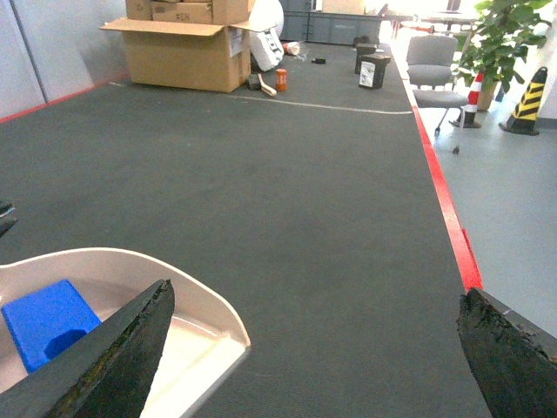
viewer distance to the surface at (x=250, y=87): 151 cm
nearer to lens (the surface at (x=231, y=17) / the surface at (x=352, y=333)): the surface at (x=352, y=333)
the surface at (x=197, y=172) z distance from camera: 85 cm
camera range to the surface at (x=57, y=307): 25 cm
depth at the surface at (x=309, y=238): 64 cm
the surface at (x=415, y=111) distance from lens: 130 cm
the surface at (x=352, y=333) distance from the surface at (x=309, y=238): 22 cm
